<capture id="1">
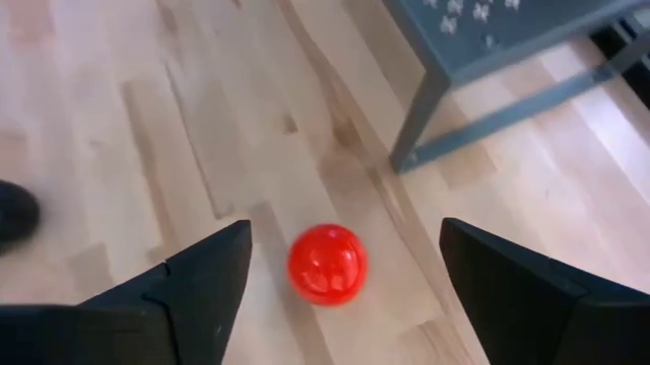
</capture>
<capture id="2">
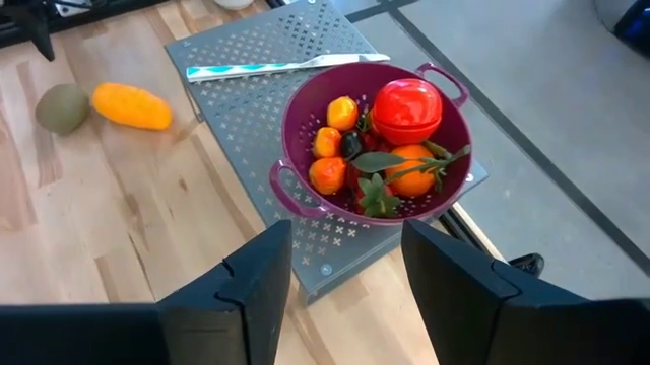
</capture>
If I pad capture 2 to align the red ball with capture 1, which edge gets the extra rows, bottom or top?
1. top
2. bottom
1
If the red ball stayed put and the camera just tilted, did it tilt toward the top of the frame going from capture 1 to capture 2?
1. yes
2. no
2
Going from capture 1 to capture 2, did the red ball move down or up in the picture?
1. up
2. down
1
